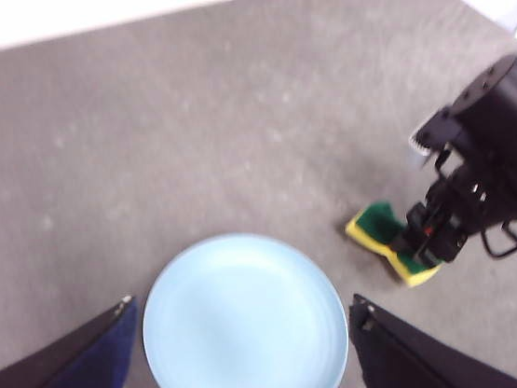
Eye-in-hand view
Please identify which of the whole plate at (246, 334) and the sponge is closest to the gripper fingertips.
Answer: the whole plate
